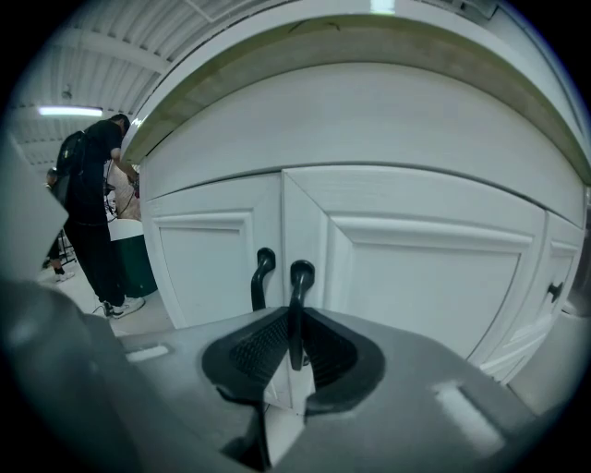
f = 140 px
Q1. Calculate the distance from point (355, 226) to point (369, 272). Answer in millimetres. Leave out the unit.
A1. 34

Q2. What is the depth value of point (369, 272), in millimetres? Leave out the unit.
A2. 86

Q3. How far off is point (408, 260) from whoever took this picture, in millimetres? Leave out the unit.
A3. 76

